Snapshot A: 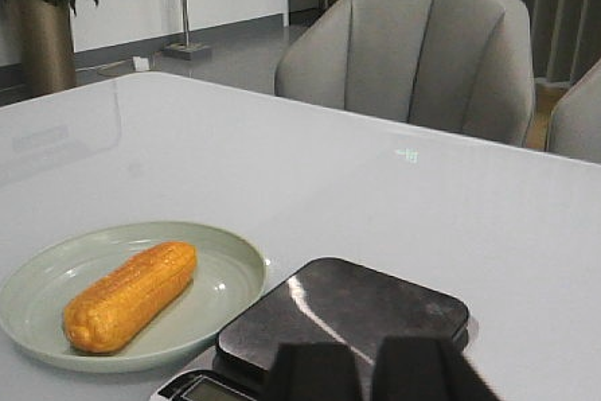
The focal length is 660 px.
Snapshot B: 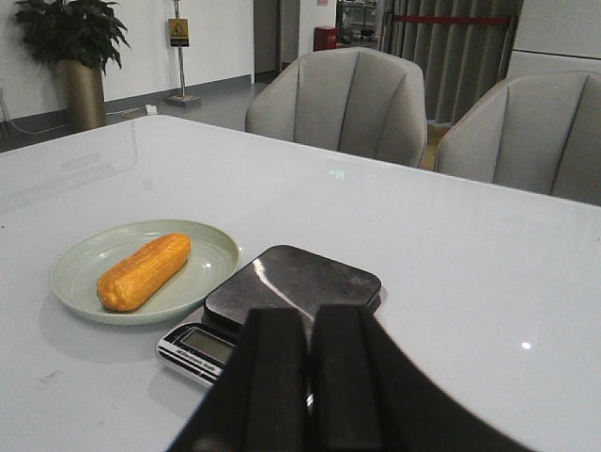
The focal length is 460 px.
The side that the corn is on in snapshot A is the left.
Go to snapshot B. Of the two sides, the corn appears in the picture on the left.
